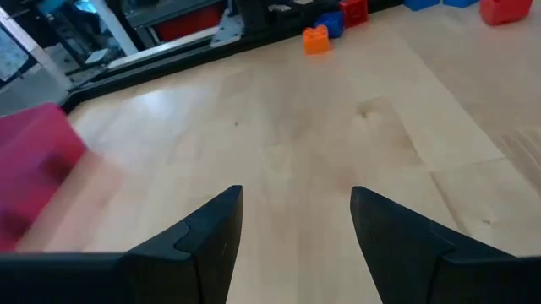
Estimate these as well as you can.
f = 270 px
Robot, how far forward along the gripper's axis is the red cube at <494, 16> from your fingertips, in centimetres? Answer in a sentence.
Counting only the direction the gripper points, the red cube at <494, 16> is ahead of the jaw tips by 20.8cm.
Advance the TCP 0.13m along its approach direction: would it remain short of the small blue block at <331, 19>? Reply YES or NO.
YES
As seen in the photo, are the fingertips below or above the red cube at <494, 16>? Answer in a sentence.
The fingertips appear below the red cube at <494, 16> in the photo.
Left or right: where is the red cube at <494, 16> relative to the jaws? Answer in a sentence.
To bring the tool in line with the red cube at <494, 16>, nudge it right.
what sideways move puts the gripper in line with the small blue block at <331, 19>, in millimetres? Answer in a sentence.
Lining my fingers up with the small blue block at <331, 19> takes a sideways move of 68mm right.
